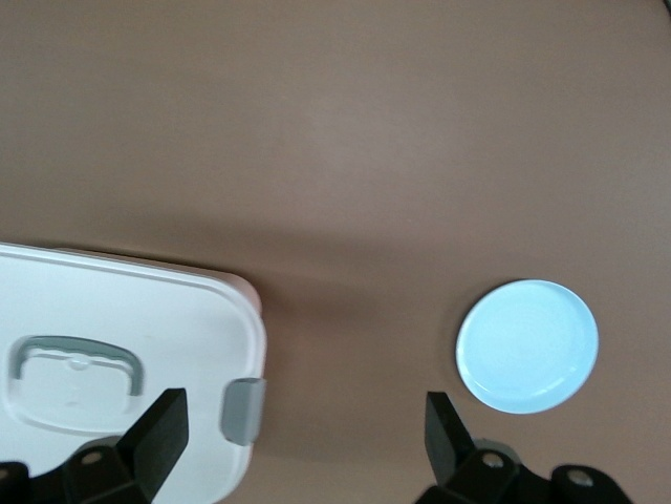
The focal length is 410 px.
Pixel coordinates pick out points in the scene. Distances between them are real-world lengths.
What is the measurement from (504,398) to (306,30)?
53.5 cm

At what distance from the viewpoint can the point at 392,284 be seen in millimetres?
528

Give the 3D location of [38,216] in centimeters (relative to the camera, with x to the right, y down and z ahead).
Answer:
(-37.9, -4.7, 50.7)

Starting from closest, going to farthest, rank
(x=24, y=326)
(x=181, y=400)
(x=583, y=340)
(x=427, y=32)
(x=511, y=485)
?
(x=511, y=485)
(x=181, y=400)
(x=24, y=326)
(x=427, y=32)
(x=583, y=340)

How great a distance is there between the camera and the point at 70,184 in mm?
501

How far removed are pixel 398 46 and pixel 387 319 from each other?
0.338 m

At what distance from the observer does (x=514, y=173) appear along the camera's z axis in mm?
507

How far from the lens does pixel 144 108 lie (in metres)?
0.487

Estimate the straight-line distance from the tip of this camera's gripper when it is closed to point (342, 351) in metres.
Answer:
0.386

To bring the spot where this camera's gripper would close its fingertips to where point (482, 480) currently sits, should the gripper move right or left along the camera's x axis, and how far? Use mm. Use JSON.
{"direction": "right", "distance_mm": 46}

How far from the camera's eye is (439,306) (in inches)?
21.04

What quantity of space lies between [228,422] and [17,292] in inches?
8.83

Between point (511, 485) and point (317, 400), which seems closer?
point (511, 485)

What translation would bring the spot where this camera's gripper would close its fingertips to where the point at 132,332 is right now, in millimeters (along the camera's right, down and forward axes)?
(-178, 12, 206)

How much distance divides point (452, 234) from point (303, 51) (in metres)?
0.288

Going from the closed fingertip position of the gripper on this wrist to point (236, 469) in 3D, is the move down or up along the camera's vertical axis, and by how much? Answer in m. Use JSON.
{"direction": "down", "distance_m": 0.150}

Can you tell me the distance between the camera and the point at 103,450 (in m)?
0.106

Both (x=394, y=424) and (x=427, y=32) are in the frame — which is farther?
(x=394, y=424)

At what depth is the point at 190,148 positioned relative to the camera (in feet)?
1.626

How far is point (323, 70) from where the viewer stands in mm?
483

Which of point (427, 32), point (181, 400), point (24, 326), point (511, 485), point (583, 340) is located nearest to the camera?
point (511, 485)

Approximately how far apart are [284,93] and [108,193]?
252mm

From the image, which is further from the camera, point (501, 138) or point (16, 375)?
point (501, 138)

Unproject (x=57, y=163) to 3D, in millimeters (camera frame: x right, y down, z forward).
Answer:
(-347, -112, 497)

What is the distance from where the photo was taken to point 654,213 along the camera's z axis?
518 mm

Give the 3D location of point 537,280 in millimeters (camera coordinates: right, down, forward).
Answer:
(252, 34, 511)

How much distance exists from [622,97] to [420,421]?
0.490 metres
